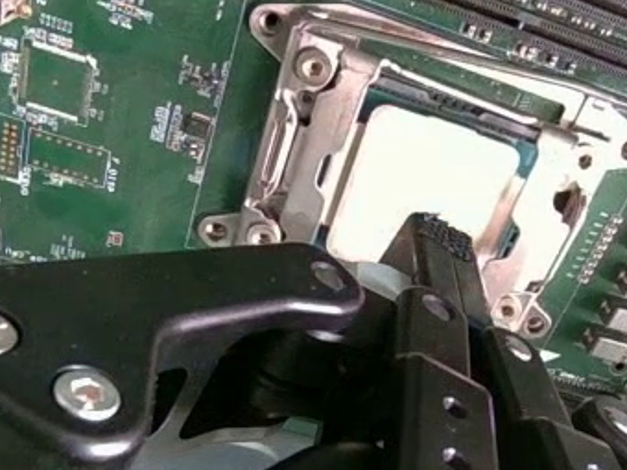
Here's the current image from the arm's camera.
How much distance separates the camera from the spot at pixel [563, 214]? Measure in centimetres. 19.0
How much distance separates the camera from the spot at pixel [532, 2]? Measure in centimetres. 16.7
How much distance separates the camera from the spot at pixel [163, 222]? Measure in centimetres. 20.0
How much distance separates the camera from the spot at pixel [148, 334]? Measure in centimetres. 8.7
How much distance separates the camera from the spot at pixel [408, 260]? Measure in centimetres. 14.4
